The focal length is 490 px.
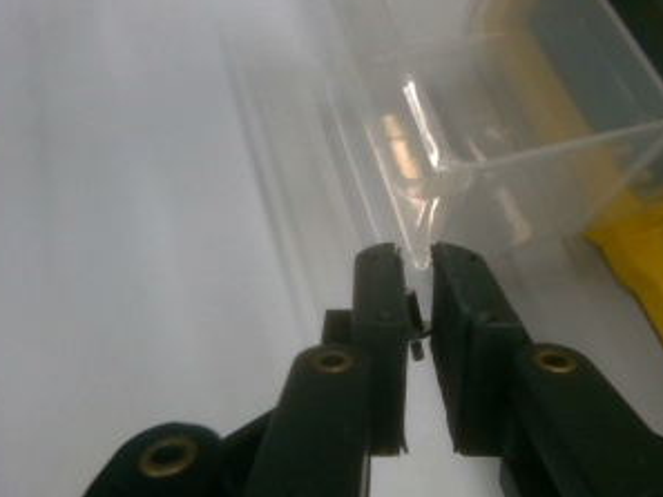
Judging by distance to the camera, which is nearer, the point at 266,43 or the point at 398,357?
the point at 398,357

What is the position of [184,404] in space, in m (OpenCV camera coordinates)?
(-0.054, 0.058, 0.184)

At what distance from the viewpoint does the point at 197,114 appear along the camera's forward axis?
23.8 cm

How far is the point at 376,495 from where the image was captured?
6.81 inches

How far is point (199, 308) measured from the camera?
0.199 m

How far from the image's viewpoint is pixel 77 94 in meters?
0.239

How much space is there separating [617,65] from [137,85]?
209mm

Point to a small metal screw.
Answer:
[416, 326]

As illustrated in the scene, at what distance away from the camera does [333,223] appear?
21.7 centimetres

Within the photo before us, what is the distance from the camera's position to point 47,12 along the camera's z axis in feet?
0.849

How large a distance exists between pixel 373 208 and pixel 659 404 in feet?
0.479

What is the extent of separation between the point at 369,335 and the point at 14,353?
170 mm

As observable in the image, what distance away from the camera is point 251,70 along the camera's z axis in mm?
250

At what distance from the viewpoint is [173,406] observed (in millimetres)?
184

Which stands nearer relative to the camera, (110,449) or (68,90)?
(110,449)

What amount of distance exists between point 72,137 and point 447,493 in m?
0.220

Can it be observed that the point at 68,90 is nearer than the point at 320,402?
No

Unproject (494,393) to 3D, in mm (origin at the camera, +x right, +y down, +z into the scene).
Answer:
(26, 23, 75)
